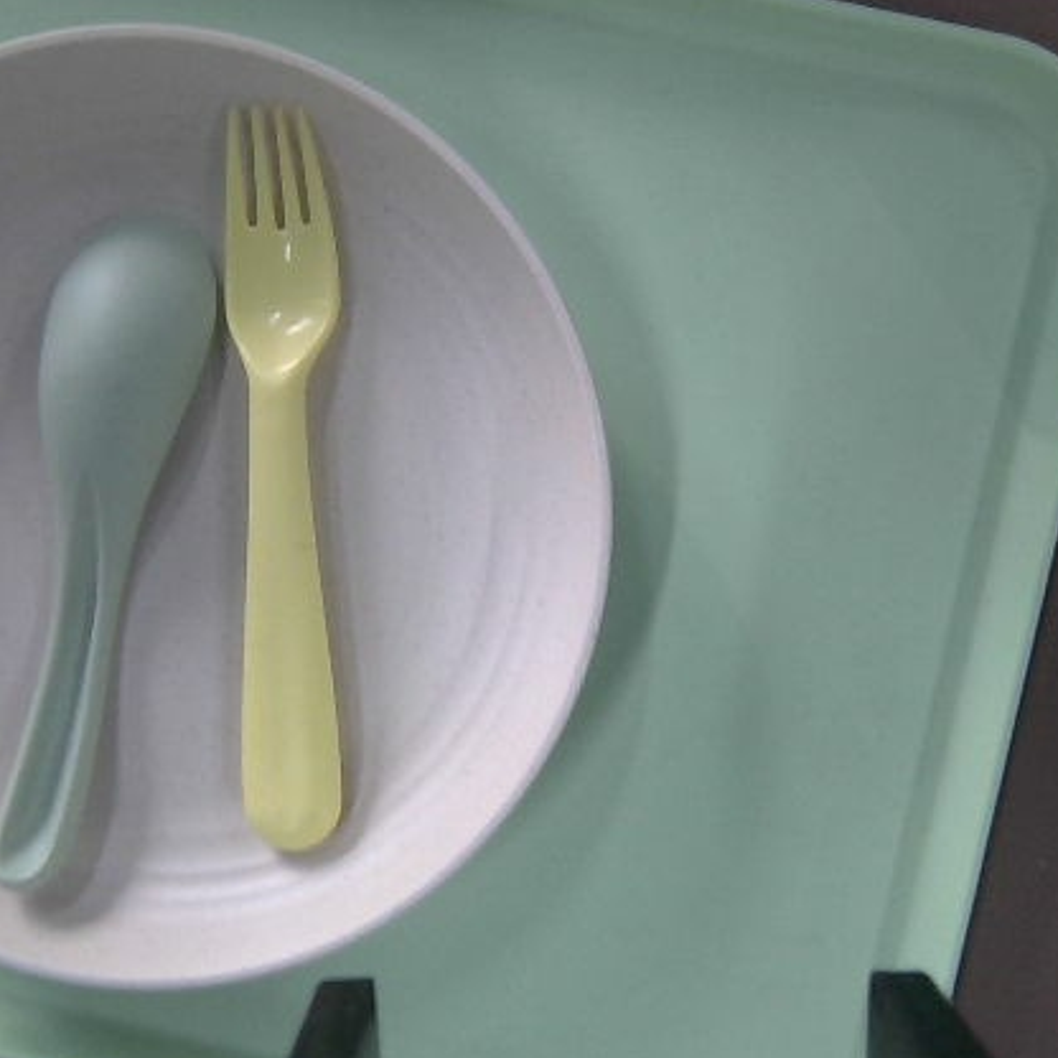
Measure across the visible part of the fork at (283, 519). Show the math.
Real size ≈ 16.0 cm
Edge pixels: (281, 107), (285, 850)
Size in pixels = √((285 - 281)² + (850 - 107)²) = 743 px
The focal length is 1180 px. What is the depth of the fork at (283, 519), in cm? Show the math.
Distance = focal length × real size / size in pixels = 1180 × 16.0 / 743 = 25.4 cm
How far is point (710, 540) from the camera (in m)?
0.267
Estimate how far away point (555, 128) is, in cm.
26.3
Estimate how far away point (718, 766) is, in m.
0.269
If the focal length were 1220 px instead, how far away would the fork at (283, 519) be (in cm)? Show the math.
Distance = focal length × real size / size in pixels = 1220 × 16.0 / 743 = 26.3 cm
